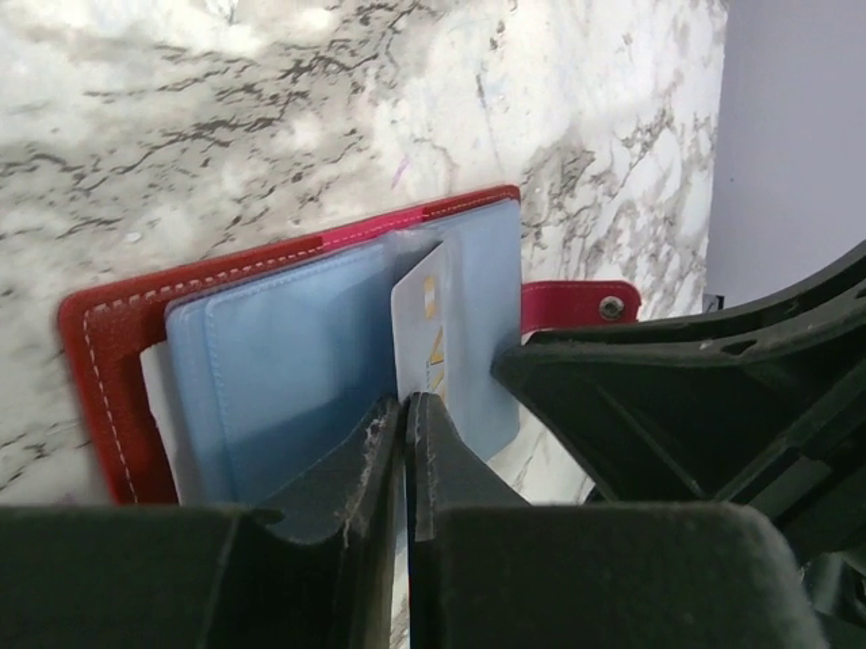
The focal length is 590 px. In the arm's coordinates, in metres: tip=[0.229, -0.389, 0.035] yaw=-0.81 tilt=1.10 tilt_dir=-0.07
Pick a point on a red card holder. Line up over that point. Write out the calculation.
Red card holder: at (111, 317)
Spot straight below the gripper: (347, 390)
Offset right in the picture ≈ -0.062 m
Offset up in the picture ≈ 0.031 m
Picture right, in the arm's axes = (cos(yaw), sin(yaw)) = (cos(-0.81), sin(-0.81)) = (0.689, -0.724)
Picture up, in the arm's axes = (-sin(yaw), cos(yaw)) = (0.724, 0.689)
Move = offset right × picture right + offset up × picture up = -0.062 × (0.689, -0.724) + 0.031 × (0.724, 0.689) = (-0.020, 0.066) m
New position = tip + move = (0.229, -0.389) + (-0.020, 0.066) = (0.209, -0.323) m
Distance to move = √((-0.020)² + 0.066²) = 0.069 m
Lined up already (within 0.02 m)? 0.069 ≥ 0.02, so no
